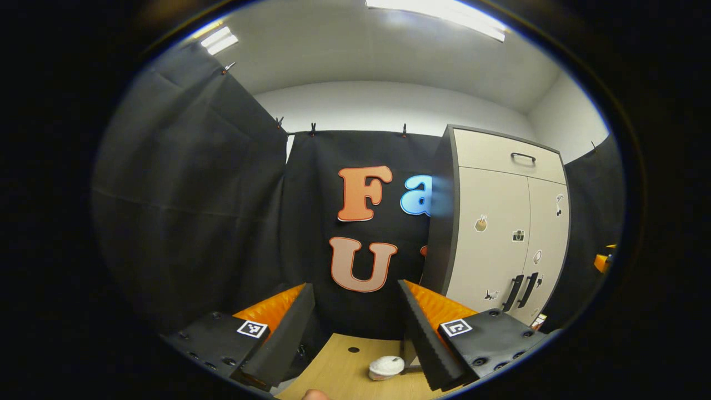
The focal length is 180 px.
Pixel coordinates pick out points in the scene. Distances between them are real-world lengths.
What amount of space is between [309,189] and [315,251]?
0.39 metres

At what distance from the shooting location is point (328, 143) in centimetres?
100.3

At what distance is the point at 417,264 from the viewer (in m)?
0.78

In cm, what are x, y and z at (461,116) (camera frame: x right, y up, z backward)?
(133.5, 121.2, -168.9)

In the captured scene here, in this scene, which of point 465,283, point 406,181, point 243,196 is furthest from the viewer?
point 406,181

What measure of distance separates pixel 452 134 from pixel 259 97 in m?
3.18

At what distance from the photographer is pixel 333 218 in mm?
910

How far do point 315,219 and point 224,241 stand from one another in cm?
49.4

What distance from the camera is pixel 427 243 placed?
2.378ft

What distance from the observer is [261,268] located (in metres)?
0.74

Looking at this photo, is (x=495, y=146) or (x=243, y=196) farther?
(x=243, y=196)

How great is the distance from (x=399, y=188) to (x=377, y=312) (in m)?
0.76

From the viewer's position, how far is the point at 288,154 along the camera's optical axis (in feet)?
3.31

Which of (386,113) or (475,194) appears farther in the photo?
(386,113)

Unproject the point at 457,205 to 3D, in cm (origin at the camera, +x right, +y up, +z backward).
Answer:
(28.1, -1.0, -42.9)

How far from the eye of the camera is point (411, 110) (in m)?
1.79

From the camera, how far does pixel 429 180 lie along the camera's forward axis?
866mm
